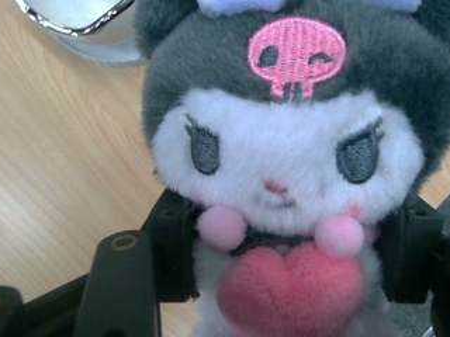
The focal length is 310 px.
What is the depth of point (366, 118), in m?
0.07
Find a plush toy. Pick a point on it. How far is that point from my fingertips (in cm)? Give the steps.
Where the fingertips would meet: pixel (276, 186), depth ≈ 11.2 cm
Plush toy: pixel (301, 87), depth ≈ 6.4 cm
Forward = object depth − fingertip depth = 6.4 − 11.2 = -4.8 cm
Right of the fingertips ≈ 0.1 cm
Down from the fingertips ≈ -2.3 cm
Straight-line distance = √(forward² + right² + down²) = √((-4.8)² + 0.1² + (-2.3)²) = 5.3 cm
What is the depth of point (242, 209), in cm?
7.3
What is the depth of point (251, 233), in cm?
7.6
